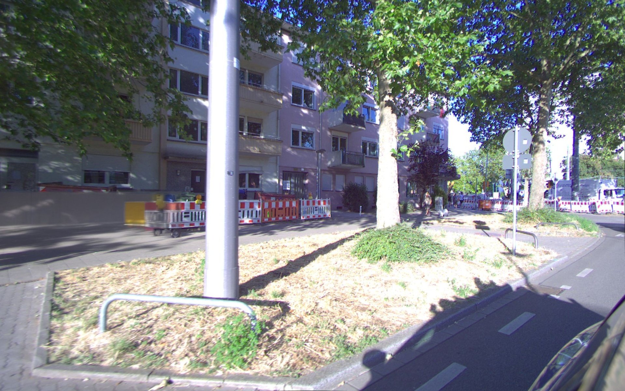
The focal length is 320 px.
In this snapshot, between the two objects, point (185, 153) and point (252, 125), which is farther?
point (252, 125)

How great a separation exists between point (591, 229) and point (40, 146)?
22.5m

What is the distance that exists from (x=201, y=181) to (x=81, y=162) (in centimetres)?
554

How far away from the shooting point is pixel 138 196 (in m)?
12.7

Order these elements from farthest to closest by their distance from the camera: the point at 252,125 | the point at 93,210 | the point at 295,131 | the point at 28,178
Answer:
the point at 295,131 → the point at 252,125 → the point at 28,178 → the point at 93,210

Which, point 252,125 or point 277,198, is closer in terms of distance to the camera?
point 277,198

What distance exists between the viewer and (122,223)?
1257 cm

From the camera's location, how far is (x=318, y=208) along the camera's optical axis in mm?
22876

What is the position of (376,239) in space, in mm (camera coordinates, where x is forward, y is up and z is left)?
(6391, -914, -1356)

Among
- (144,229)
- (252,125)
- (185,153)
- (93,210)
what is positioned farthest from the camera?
(252,125)

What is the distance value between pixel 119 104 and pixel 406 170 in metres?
25.5

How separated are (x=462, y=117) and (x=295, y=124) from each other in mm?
10581

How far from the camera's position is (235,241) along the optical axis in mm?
9597

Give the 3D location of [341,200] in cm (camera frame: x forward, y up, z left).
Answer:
(2469, -64, -251)

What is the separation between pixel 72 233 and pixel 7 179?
20.9 feet

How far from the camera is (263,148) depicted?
18720mm

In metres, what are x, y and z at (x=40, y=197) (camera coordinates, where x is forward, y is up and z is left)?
(9.41, -0.16, 7.79)

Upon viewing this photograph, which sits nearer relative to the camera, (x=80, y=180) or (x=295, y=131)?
(x=80, y=180)

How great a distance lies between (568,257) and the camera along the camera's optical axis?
7.51m

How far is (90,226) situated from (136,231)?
1543 mm

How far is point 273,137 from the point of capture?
19.1 metres

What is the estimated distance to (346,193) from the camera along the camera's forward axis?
2287 centimetres

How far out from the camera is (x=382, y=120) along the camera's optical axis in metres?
7.28
